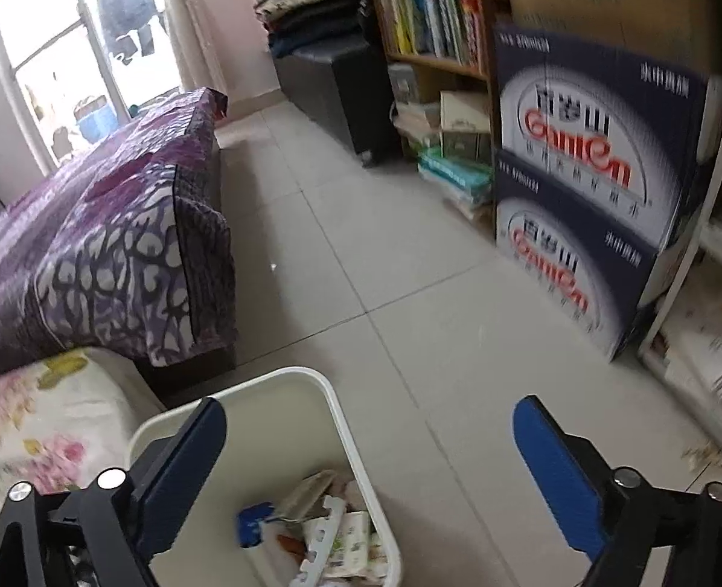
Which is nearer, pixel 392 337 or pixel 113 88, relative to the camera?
pixel 392 337

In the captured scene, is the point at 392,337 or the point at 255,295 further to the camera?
the point at 255,295

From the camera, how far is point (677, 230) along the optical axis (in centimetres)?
33.5

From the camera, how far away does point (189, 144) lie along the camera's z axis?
719 millimetres

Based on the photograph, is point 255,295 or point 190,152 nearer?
point 190,152

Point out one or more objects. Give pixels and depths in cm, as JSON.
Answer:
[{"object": "bin", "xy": [336, 408], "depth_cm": 28.9}]

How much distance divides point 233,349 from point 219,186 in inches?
33.41

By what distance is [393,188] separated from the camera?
3.398ft

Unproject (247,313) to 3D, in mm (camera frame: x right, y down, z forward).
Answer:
(-248, 43, 788)

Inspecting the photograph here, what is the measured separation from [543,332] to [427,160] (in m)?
0.478

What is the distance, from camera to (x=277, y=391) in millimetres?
329

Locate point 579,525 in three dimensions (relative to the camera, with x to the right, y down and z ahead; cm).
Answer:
(4.9, 5.3, 6.2)

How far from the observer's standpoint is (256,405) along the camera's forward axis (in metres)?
0.332

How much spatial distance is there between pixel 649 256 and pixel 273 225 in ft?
2.994

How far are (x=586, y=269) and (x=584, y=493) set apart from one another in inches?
21.17

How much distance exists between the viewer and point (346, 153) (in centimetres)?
128.7

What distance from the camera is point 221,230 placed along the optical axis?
52.4 cm

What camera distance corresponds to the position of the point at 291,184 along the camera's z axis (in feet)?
3.927
